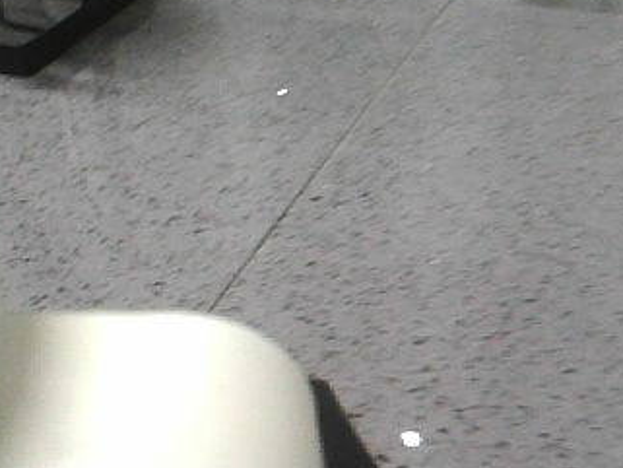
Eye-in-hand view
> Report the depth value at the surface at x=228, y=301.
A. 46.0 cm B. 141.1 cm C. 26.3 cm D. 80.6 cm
C
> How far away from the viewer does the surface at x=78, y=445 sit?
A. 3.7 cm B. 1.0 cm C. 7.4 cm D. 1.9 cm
C
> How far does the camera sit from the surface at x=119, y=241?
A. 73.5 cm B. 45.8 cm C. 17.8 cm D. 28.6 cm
D
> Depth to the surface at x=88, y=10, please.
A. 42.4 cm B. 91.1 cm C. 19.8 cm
A
